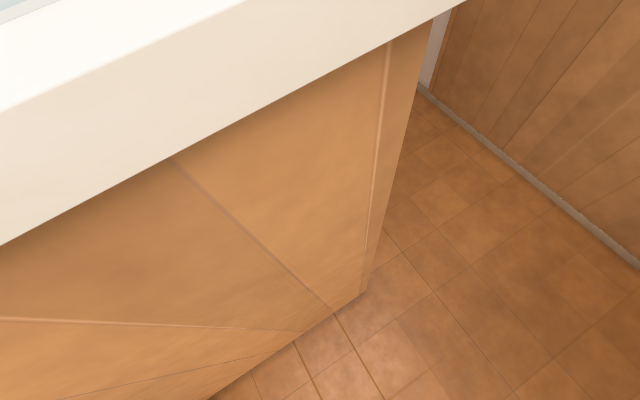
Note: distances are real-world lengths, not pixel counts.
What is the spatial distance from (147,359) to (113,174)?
51.3 centimetres

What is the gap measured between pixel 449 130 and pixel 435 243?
99.7 cm

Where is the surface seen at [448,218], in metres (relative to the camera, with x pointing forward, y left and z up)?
(1.866, -0.902, -0.130)

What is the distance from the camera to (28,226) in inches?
5.74

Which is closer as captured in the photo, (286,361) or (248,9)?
(248,9)

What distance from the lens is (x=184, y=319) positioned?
44.7 centimetres

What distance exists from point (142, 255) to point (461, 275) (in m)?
1.837

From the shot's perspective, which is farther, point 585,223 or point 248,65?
point 585,223

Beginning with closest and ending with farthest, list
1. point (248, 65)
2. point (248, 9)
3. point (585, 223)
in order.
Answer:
point (248, 9)
point (248, 65)
point (585, 223)

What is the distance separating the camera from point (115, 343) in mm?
378

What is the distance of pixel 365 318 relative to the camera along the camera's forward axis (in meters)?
1.646

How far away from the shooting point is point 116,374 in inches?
18.57

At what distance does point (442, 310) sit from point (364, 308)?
0.468 metres

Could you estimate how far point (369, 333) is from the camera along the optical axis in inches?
63.27

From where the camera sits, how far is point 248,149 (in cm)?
23.2

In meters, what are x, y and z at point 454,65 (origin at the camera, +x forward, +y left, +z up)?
(1.959, -0.991, 0.991)

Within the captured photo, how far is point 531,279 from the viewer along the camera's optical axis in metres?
1.634

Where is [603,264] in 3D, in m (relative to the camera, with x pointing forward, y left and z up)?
(1.624, -1.731, -0.394)

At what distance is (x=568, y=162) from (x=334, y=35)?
2.098 m

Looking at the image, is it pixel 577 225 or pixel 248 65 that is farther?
pixel 577 225

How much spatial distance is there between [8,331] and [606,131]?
2.145 m

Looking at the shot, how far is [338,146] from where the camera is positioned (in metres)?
0.303

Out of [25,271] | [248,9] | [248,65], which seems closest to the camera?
[248,9]
